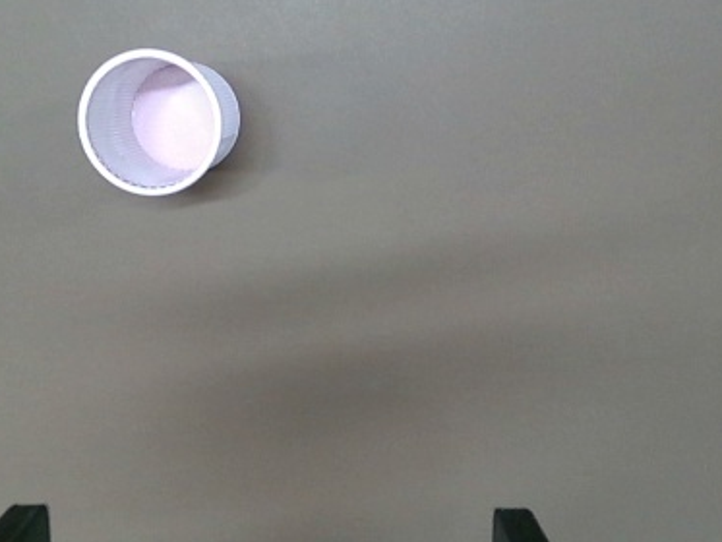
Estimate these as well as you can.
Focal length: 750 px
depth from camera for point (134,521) 24.6in
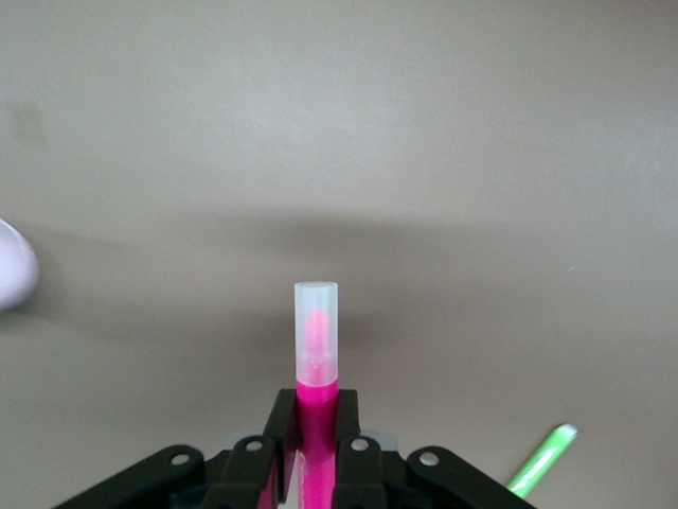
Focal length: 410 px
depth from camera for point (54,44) 12.2in
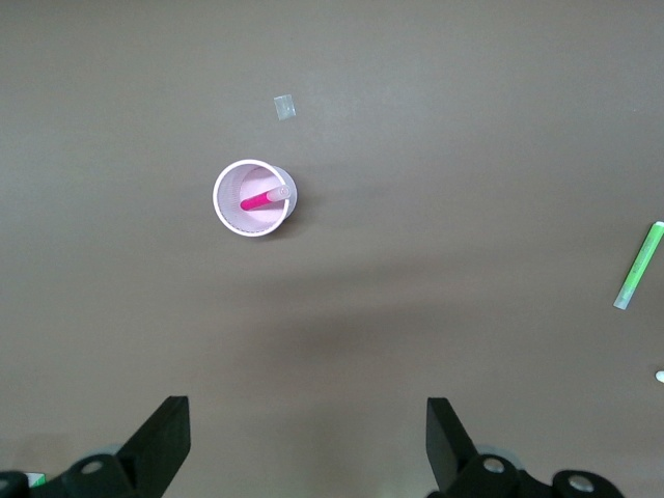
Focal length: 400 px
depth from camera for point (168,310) 23.8in
